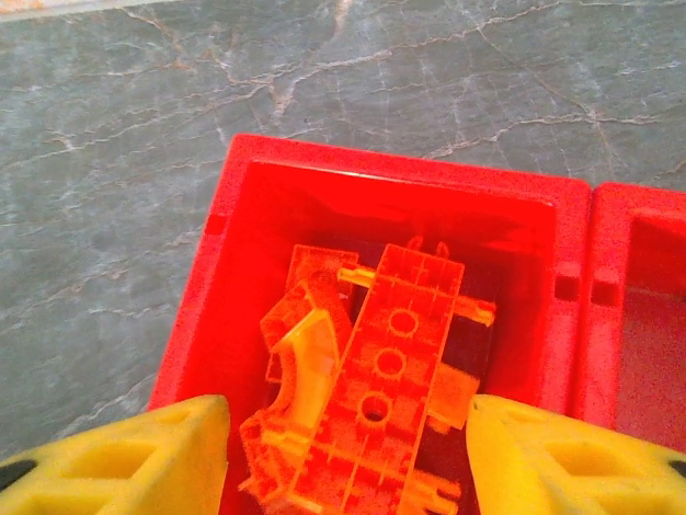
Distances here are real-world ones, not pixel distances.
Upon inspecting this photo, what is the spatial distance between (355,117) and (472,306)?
132 mm

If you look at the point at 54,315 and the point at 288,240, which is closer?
the point at 288,240

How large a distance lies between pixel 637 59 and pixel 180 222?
0.847ft

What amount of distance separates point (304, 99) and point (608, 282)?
0.613 ft

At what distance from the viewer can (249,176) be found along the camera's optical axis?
0.492 feet

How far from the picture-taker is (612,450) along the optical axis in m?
0.068

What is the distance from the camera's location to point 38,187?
0.854ft

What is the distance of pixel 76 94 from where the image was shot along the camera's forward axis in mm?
274

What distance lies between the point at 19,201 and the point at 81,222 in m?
0.049

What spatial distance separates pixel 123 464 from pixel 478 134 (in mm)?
210

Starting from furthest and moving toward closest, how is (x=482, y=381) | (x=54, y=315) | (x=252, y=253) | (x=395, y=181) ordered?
(x=54, y=315), (x=482, y=381), (x=252, y=253), (x=395, y=181)

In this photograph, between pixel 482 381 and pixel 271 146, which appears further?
pixel 482 381

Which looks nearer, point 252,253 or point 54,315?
point 252,253

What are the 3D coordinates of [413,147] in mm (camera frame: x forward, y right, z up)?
(226, 38, 58)

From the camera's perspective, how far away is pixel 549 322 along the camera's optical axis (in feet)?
0.394

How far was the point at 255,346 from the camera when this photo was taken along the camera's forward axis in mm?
181

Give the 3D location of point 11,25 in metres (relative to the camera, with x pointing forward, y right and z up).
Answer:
(0.300, -0.233, 0.163)

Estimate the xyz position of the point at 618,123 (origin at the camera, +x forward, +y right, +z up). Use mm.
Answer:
(212, 139, 68)

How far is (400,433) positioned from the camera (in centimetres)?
14.0

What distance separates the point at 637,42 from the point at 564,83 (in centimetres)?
4.4

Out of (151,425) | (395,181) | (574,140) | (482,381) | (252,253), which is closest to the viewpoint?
(151,425)

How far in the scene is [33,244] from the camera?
250 millimetres

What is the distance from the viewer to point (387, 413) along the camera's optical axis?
141 mm
